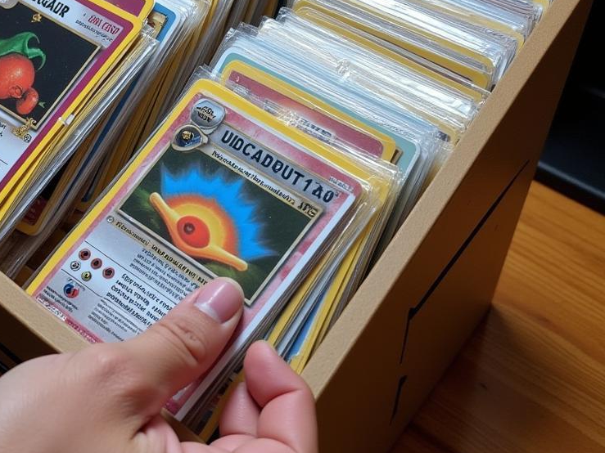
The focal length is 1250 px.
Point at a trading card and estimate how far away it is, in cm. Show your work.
Pixel: (200, 223)
Opposite edges: (55, 313), (324, 148)
Apparent span = sqrt((324 - 55)^2 + (313 - 148)^2) = 316 px
Actual span ≈ 7.6 cm
Distance from the camera = focal length * actual span / apparent span = 1250 * 7.6 / 316 = 30.1 cm
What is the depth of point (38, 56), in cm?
32.9
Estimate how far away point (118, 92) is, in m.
0.32
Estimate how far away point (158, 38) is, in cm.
32.9
